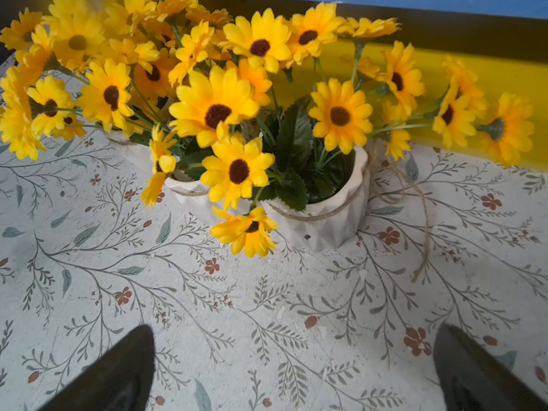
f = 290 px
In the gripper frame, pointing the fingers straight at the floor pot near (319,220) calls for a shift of 12mm right and 27mm down.
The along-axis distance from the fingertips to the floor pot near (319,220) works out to 106mm.
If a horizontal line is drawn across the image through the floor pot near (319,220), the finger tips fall below it.
